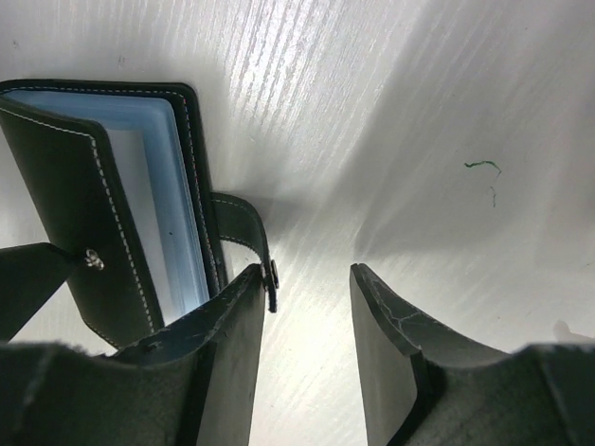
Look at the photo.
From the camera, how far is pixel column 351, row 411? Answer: I'd say 20.8 centimeters.
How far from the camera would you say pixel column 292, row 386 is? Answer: Around 21.1 centimeters.
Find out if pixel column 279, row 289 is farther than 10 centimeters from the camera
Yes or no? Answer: yes
